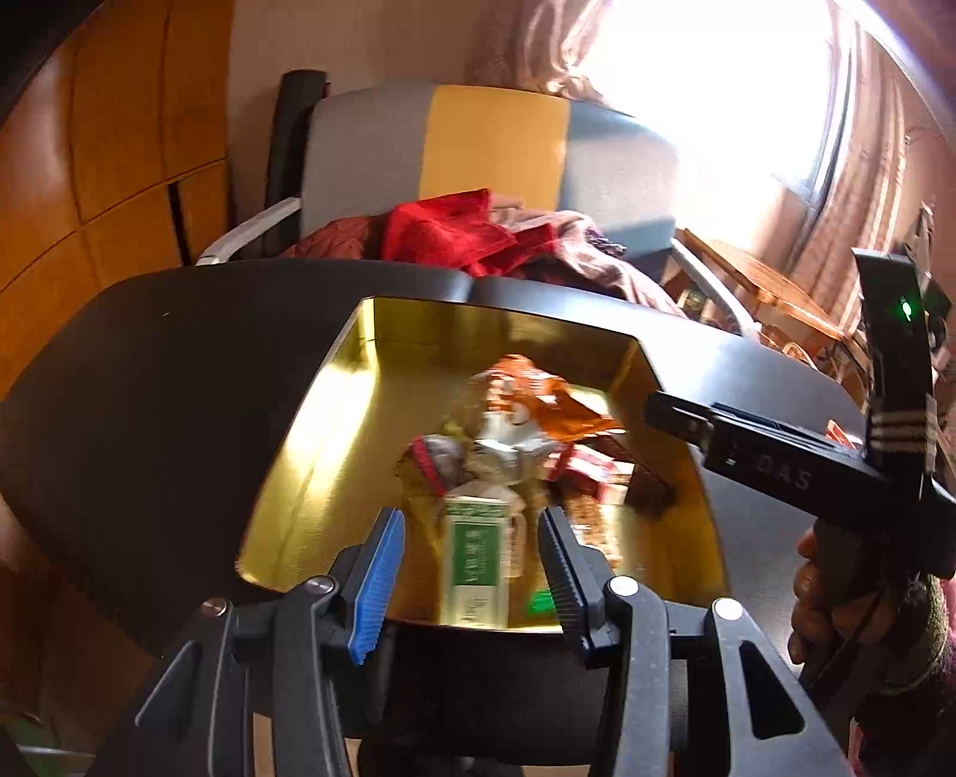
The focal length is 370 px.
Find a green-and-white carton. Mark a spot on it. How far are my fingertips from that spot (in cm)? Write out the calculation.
Where the fingertips would meet: pixel (469, 513), depth ≈ 13.1 cm
Green-and-white carton: pixel (476, 529), depth ≈ 17.9 cm
Forward = object depth − fingertip depth = 17.9 − 13.1 = 4.8 cm
Right of the fingertips ≈ 0.3 cm
Down from the fingertips ≈ 2.1 cm
Straight-line distance = √(forward² + right² + down²) = √(4.8² + 0.3² + 2.1²) = 5.2 cm
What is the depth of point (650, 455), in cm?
28.9
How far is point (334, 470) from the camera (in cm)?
25.2
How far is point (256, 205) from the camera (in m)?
1.112
